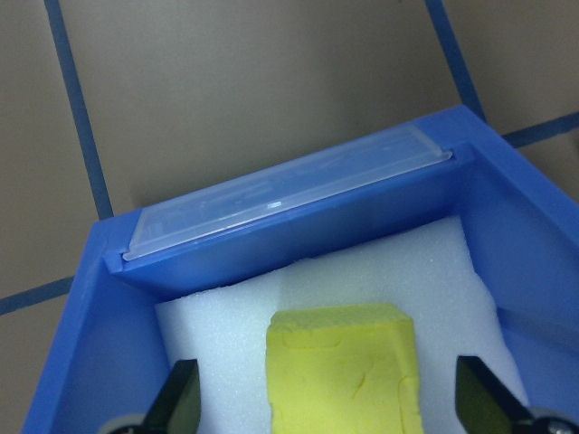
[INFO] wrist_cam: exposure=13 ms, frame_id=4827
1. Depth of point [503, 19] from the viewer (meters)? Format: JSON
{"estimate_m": 0.259}
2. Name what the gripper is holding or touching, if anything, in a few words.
Nothing yet
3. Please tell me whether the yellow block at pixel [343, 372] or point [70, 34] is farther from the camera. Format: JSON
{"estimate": "point [70, 34]"}
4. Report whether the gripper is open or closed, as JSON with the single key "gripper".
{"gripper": "open"}
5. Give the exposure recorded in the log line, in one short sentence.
The exposure recorded is 13 ms.
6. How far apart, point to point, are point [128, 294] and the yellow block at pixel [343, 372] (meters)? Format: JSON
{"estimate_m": 0.112}
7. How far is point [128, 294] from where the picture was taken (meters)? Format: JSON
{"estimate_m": 0.205}
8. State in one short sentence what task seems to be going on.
The gripper seems to be lining up to pick a yellow-green block out of a blue bin.
